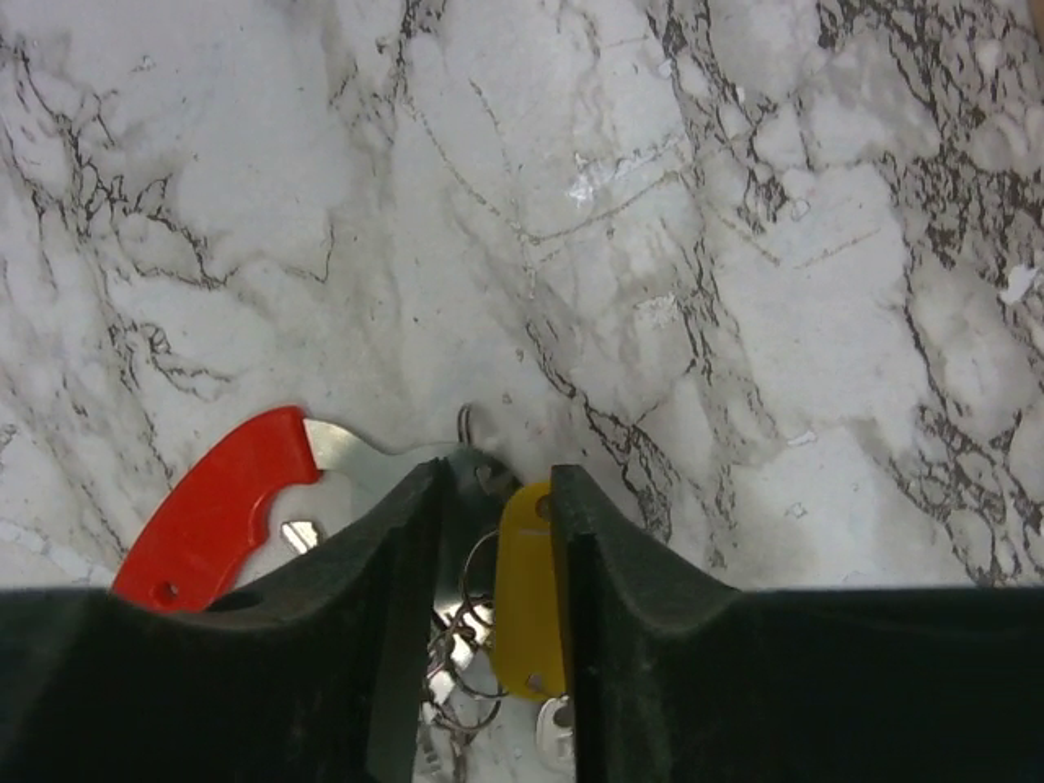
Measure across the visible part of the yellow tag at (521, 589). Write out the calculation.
True span ≈ 4.6 cm
Edges: (514, 495), (530, 696)
Apparent span = √((530 − 514)² + (696 − 495)²) = 202 px
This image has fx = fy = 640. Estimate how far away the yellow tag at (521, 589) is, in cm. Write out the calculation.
Depth = focal length × true span / apparent span = 640 × 4.6 / 202 = 14.6 cm
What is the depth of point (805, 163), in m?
0.142
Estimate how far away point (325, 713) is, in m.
0.061
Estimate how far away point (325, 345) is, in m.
0.158
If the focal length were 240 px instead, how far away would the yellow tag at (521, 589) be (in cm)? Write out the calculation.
Depth = focal length × true span / apparent span = 240 × 4.6 / 202 = 5.5 cm
